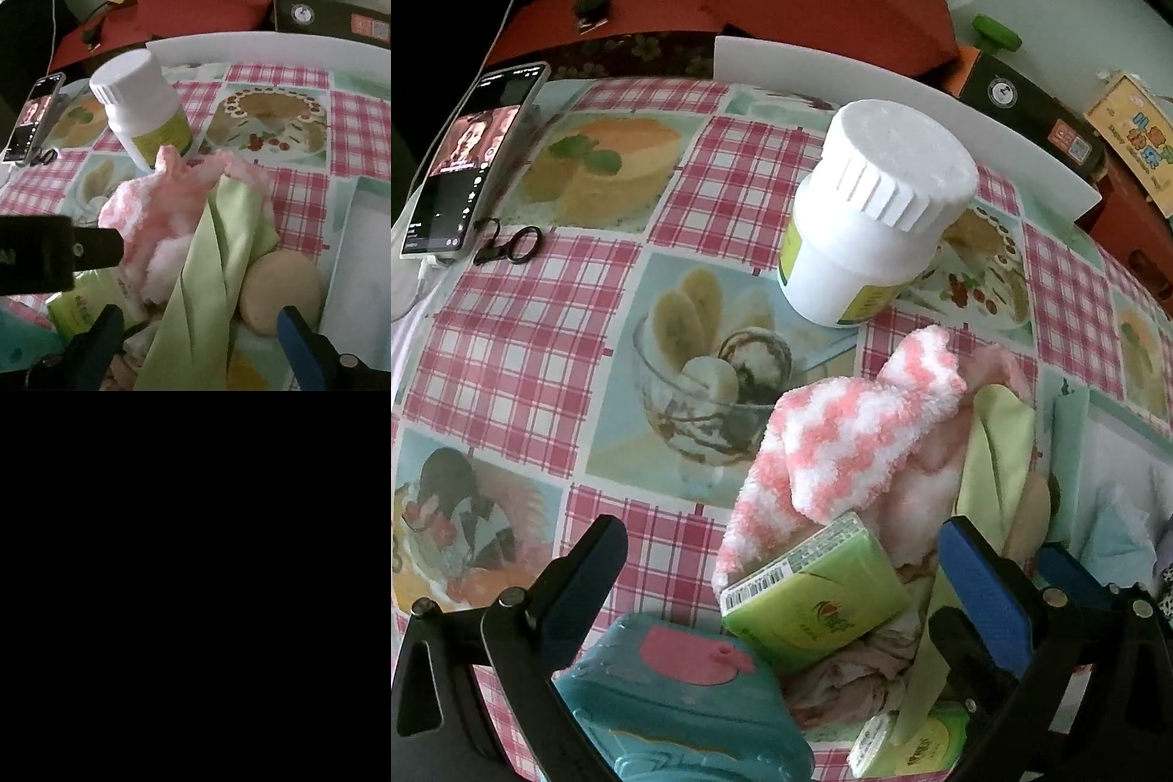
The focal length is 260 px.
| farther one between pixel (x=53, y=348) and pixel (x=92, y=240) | pixel (x=53, y=348) |
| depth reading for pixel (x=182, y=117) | 7.7 in |
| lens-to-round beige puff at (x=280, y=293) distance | 5.0 in |
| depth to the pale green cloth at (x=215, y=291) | 5.0 in |
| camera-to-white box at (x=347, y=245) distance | 5.7 in |
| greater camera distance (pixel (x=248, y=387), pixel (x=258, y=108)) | pixel (x=258, y=108) |
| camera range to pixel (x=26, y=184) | 11.2 in |
